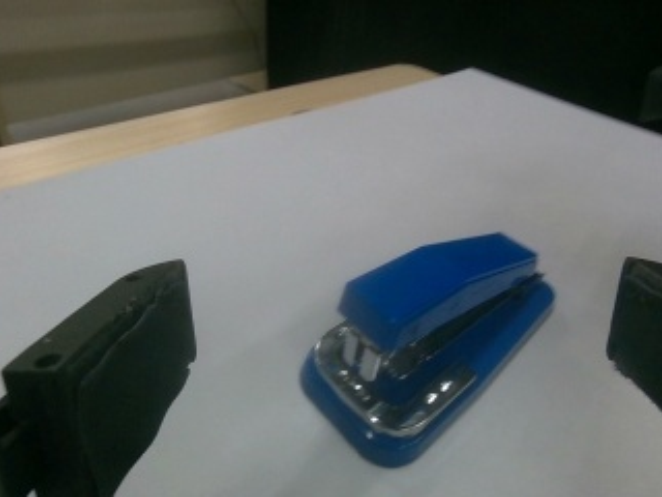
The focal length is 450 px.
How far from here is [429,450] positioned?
165 mm

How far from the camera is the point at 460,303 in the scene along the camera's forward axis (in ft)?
0.533

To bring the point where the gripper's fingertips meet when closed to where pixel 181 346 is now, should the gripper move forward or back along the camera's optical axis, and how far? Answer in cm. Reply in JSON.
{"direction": "back", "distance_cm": 2.9}

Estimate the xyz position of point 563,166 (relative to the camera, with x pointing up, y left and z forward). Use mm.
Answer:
(68, -195, 364)

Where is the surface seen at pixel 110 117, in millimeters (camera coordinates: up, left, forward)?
(387, 647, 1352)

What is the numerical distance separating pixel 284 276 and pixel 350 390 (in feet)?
0.275

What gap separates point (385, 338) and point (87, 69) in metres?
1.450

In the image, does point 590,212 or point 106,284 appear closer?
point 106,284

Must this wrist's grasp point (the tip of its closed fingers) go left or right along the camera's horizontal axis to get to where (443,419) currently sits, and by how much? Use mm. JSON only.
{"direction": "right", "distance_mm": 26}

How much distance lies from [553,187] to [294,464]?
0.928ft

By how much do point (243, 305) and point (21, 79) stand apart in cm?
131.9

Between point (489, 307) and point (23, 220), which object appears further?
point (23, 220)

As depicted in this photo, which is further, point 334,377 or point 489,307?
point 489,307

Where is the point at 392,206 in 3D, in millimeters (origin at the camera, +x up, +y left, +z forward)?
(28, -40, 293)

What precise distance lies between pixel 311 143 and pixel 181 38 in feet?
4.323

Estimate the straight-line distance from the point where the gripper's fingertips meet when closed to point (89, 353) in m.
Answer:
0.070

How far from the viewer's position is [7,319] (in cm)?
19.6

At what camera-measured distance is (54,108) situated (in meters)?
1.282

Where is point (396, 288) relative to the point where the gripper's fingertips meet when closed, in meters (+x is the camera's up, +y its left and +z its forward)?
(-0.006, -0.006, 0.034)

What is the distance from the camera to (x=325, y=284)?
22.9cm

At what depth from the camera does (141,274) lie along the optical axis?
0.082 m

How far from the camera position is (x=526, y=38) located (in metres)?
0.812

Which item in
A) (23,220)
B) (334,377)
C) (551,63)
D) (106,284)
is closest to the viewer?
(334,377)

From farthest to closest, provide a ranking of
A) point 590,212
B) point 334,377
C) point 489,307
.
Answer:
1. point 590,212
2. point 489,307
3. point 334,377

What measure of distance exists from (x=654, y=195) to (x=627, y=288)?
331 mm

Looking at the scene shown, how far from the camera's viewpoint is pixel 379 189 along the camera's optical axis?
307 millimetres

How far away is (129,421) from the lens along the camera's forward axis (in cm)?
7.0
